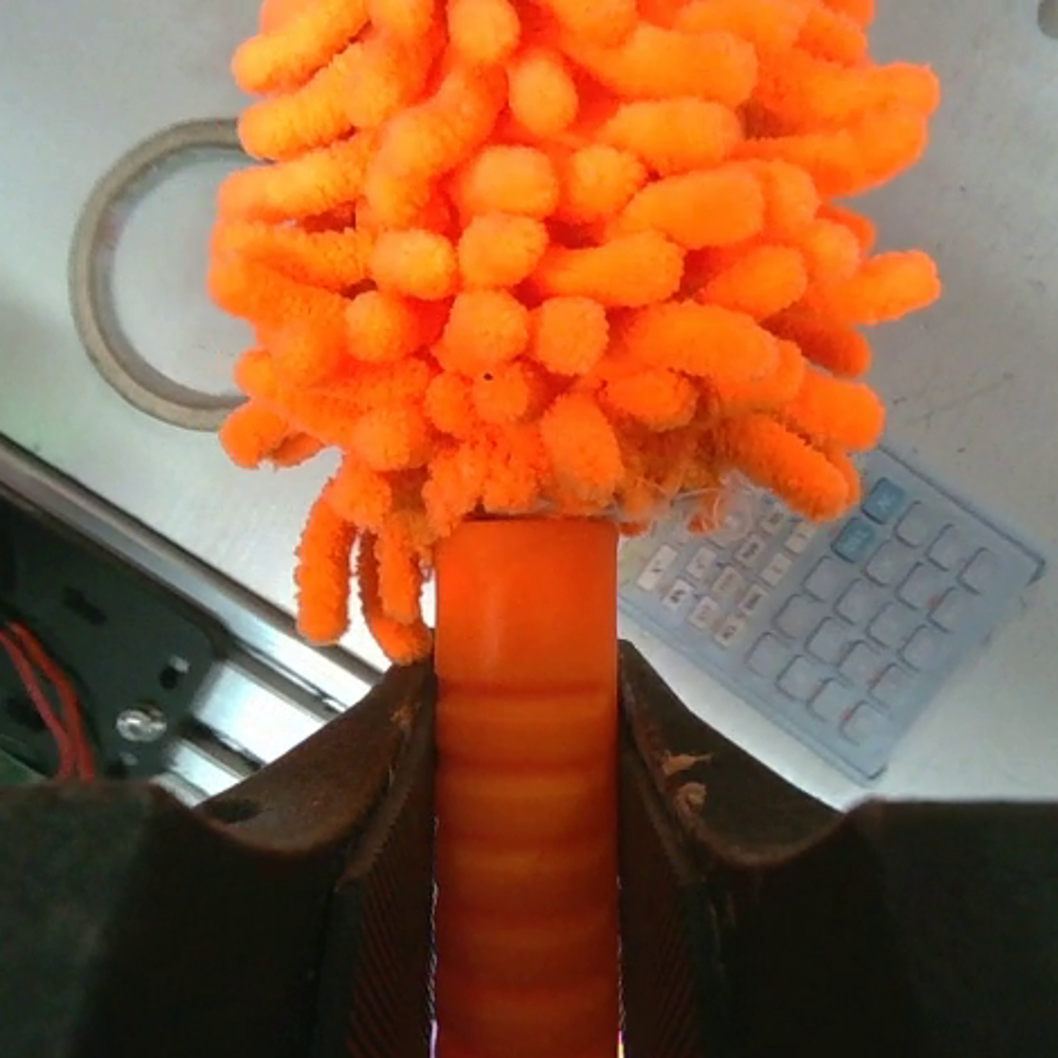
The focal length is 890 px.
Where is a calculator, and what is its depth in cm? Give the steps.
Position in the image: (838, 624)
Endpoints: (736, 692), (906, 459)
Span in pixels = sqrt((906 - 736)^2 + (692 - 459)^2) = 288 px
Physical span ≈ 7.8 cm
Depth = focal length * physical span / span in pixels = 890 * 7.8 / 288 = 24.1 cm
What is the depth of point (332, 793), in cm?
8.6
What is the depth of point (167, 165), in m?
0.27
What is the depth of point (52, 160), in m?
0.28
